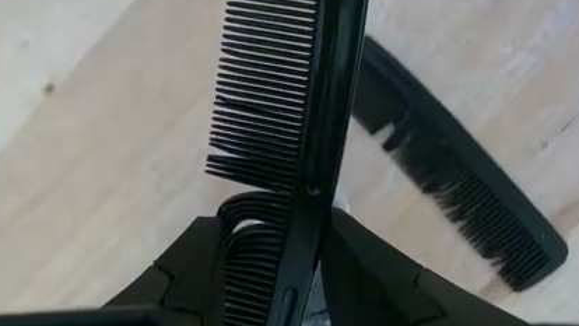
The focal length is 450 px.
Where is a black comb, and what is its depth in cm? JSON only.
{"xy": [431, 147], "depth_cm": 18.5}
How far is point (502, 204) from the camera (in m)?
0.185
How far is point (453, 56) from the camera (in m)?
0.183
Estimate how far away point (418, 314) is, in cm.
6.1
